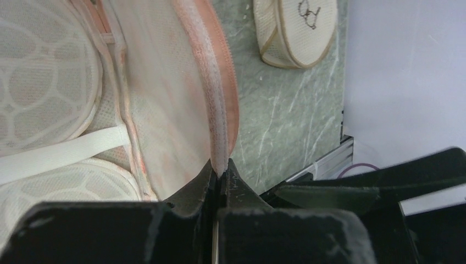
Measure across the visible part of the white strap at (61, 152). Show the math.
Actual span ≈ 2.2 cm
Edges: (59, 143), (65, 165)
Span in the image = √((65 - 59)² + (165 - 143)²) = 23 px
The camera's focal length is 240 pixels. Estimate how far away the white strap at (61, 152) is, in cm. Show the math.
Distance = focal length × actual span / span in the image = 240 × 2.2 / 23 = 23.0 cm
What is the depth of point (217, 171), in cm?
11.2
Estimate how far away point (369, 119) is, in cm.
57.1
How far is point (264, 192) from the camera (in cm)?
44.8
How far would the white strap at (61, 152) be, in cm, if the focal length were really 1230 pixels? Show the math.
Distance = focal length × actual span / span in the image = 1230 × 2.2 / 23 = 117.7 cm
